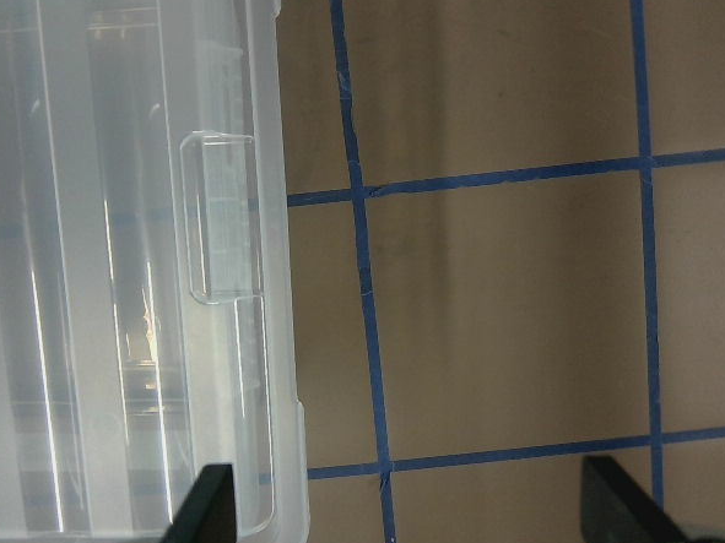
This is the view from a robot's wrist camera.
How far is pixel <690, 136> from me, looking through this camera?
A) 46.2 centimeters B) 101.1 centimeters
A
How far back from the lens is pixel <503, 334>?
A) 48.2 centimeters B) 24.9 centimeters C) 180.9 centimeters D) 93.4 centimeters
A
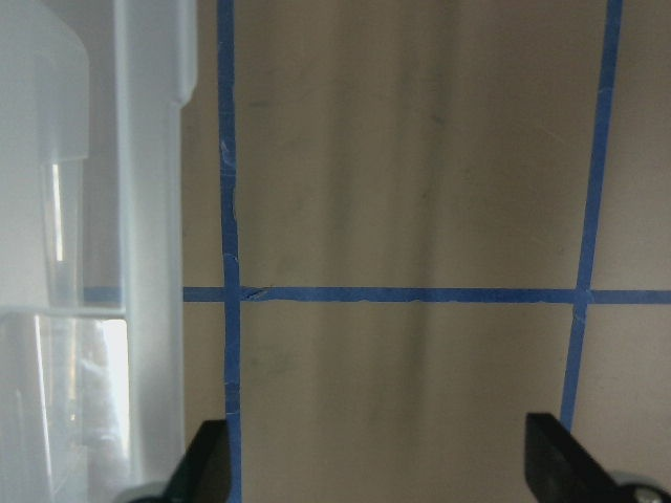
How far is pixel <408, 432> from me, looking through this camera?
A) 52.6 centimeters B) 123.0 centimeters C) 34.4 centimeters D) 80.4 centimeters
C
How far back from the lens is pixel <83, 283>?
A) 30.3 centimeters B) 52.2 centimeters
A
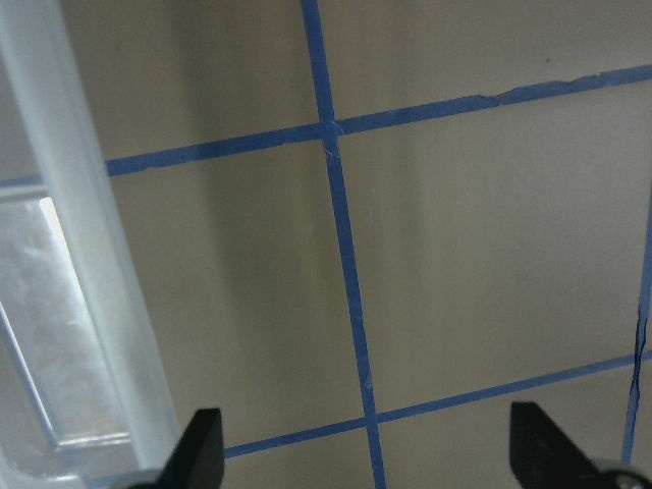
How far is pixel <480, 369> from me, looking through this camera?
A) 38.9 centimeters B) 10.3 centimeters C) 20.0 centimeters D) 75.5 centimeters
A
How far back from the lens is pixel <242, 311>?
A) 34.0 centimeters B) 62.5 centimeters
A
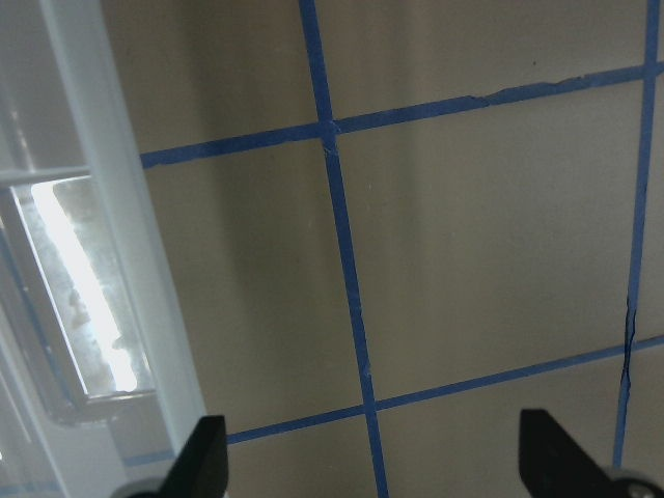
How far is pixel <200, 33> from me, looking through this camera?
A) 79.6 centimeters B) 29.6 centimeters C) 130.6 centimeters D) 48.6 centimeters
B
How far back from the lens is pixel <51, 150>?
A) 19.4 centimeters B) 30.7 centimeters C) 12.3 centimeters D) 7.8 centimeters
B
